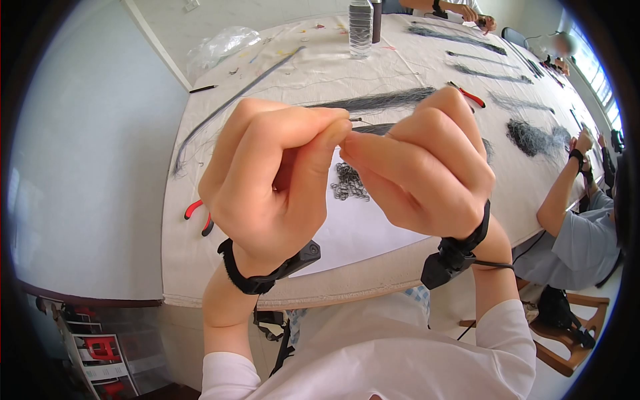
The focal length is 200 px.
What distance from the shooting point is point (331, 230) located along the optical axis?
32.2 centimetres

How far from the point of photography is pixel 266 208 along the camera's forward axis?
0.09 m

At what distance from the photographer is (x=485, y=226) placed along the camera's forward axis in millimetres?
150

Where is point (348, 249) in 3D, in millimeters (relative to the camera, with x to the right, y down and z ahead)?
(45, 76, 311)

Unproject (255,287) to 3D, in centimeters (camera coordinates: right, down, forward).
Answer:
(-5.8, 7.9, 16.8)

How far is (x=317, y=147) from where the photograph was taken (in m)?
0.09

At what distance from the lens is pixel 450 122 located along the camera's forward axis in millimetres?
72

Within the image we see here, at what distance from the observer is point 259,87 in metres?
0.46

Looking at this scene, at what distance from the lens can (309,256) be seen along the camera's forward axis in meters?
0.21

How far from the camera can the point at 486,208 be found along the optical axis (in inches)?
5.98

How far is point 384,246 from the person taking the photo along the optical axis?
0.995 feet

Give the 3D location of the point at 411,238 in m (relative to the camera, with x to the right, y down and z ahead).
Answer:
(0.149, 0.061, 0.304)

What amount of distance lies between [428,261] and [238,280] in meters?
0.18

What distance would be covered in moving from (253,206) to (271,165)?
0.062 ft
